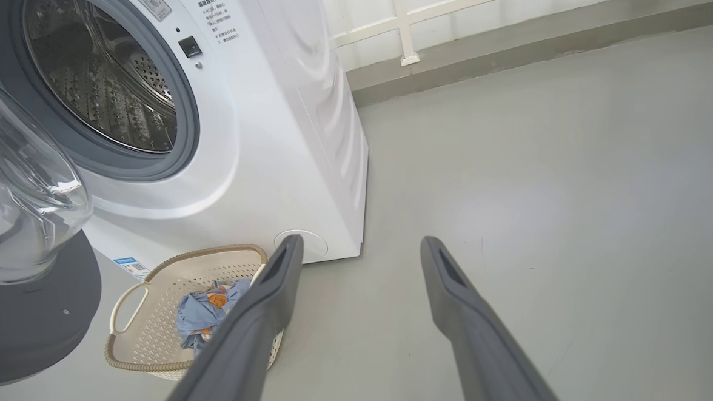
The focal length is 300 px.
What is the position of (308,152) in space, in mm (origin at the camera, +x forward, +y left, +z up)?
(445, 71, 70)

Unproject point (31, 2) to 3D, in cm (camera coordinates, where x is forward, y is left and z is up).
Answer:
(40.1, 47.8, 29.2)

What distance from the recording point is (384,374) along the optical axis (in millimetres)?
452

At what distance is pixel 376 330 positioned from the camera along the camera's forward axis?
1.658 feet

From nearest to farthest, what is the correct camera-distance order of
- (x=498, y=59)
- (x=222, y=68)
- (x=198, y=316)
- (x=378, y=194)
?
(x=222, y=68)
(x=198, y=316)
(x=378, y=194)
(x=498, y=59)

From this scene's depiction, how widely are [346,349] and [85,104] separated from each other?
64.1cm

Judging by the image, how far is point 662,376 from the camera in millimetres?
346

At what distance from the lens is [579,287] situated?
17.82 inches

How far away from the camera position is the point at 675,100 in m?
0.663

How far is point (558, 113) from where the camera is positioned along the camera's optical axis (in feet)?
2.512

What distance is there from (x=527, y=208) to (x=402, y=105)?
2.020ft

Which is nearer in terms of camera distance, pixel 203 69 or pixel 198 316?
pixel 203 69

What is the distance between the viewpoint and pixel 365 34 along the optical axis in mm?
1090

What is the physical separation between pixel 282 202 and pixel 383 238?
0.779 ft

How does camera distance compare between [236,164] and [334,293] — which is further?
[334,293]

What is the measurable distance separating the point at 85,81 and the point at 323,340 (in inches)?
25.47

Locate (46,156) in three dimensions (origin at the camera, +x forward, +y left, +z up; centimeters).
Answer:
(35.9, 38.9, 5.5)

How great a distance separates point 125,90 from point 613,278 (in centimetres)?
92.4

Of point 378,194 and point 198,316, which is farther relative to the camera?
point 378,194

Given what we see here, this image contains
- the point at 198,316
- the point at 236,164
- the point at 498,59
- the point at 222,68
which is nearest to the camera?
the point at 222,68

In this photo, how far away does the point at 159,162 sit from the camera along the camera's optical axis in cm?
49.7

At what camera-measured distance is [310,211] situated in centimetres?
52.7

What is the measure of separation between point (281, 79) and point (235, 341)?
1.238 ft
